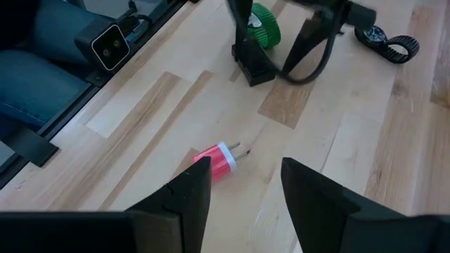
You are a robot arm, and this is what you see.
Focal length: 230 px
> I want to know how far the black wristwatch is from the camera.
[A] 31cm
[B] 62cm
A
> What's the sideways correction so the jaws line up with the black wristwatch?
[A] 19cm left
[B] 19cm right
B
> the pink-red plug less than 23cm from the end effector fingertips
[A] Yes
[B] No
A
